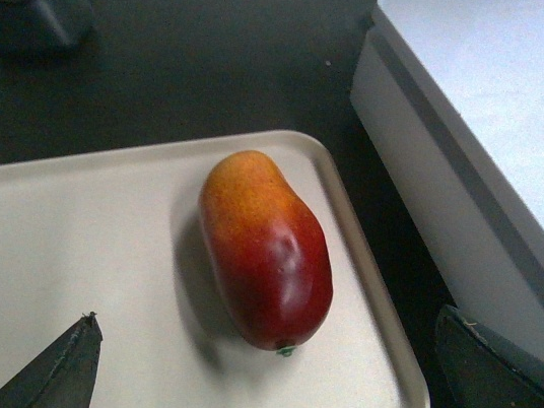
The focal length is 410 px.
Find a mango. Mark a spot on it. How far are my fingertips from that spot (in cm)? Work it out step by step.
Where the fingertips would meet: pixel (266, 331), depth ≈ 10.0 cm
Mango: pixel (265, 250), depth ≈ 18.6 cm
Ahead = object depth - fingertip depth = 18.6 - 10.0 = 8.6 cm
Right of the fingertips ≈ 0.7 cm
Down from the fingertips ≈ -1.8 cm
Distance = √(ahead² + right² + down²) = √(8.6² + 0.7² + (-1.8)²) = 8.8 cm
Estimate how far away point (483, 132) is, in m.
0.184
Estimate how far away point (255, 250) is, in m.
0.187
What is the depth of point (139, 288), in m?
0.240
